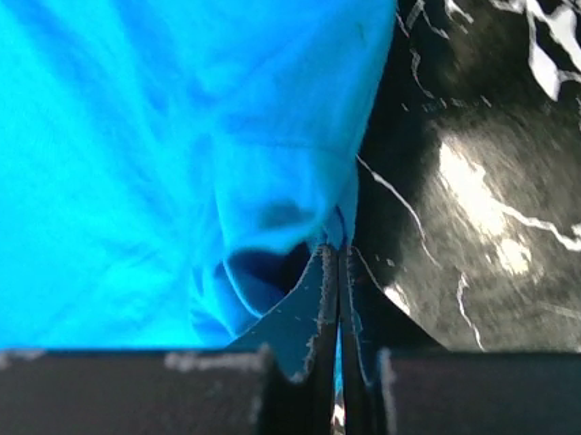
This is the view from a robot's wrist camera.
> If I'm looking through this camera, how far away is point (355, 332), in inches? Return JSON.
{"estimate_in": 3.4}
> Work out how far point (155, 303) is from point (222, 371). Give it in inches. Return JSON.
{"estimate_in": 10.5}
> How far is point (256, 50) from me, looking through this camera, in inches? Return JSON.
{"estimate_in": 7.4}
